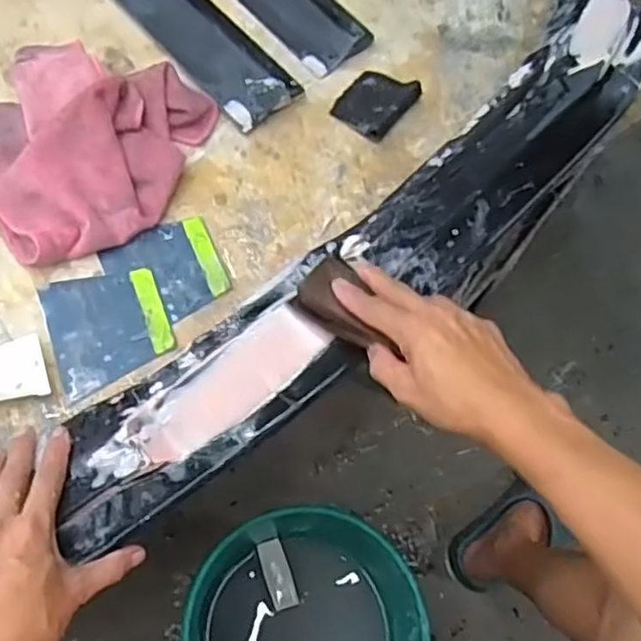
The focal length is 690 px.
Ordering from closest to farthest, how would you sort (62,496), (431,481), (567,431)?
(567,431) < (62,496) < (431,481)

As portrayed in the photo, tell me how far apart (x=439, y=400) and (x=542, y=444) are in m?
0.068

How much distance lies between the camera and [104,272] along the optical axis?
0.607 m

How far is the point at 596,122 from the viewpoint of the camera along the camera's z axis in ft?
2.134

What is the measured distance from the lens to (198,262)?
61.2 centimetres

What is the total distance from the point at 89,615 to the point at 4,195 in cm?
65.7

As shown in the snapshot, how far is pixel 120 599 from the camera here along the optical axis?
1002 millimetres

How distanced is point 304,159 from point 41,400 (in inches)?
12.84

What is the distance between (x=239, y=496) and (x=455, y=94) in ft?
2.246

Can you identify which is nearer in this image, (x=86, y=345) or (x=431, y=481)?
(x=86, y=345)

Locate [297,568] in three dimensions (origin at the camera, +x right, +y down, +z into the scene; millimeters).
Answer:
(-32, 335, 919)

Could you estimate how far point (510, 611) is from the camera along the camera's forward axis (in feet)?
3.419

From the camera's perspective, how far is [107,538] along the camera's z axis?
0.469m

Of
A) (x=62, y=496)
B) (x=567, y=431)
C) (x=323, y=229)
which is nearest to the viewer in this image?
(x=567, y=431)

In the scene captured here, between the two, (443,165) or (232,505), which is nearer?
(443,165)

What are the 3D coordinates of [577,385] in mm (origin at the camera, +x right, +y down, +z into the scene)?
(445, 114, 1223)

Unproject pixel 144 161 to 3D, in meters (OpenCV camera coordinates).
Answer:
(-0.163, -0.146, 0.633)

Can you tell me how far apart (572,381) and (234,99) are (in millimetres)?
819

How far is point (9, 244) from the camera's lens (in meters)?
0.608

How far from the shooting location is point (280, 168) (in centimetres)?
66.1

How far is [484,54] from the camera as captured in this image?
73.0 centimetres

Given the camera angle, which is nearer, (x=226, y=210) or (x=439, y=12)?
(x=226, y=210)

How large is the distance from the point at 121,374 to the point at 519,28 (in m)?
0.541
